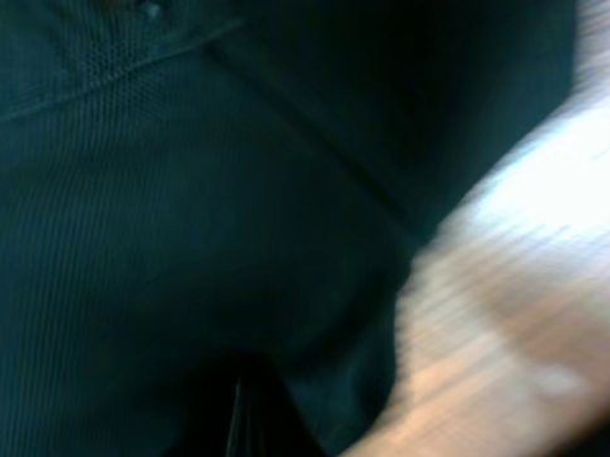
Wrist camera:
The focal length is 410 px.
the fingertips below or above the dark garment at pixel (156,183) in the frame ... below
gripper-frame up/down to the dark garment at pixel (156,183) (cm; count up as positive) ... 2.5
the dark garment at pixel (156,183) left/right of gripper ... left
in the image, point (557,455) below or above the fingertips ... below
